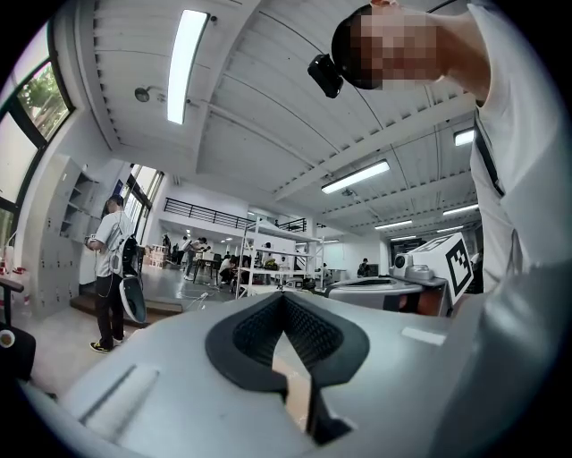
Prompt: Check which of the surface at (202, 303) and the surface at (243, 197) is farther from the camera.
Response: the surface at (243, 197)

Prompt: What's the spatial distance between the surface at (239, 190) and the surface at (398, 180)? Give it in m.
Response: about 3.55 meters

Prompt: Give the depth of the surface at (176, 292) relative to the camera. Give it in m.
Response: about 2.38 meters

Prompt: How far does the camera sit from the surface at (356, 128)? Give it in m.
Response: about 1.44 meters

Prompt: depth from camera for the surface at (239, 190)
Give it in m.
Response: about 3.02 meters

